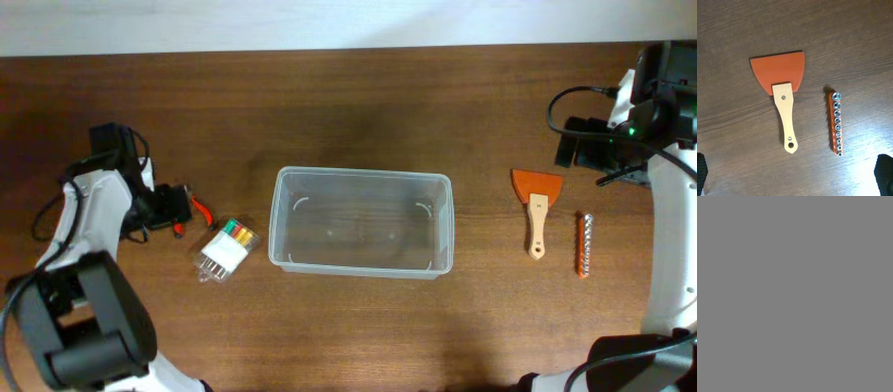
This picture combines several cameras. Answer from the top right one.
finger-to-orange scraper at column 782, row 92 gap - 8.9 inches
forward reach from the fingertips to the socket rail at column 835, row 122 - 8.1 inches
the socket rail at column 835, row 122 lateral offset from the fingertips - right by 3.3 inches
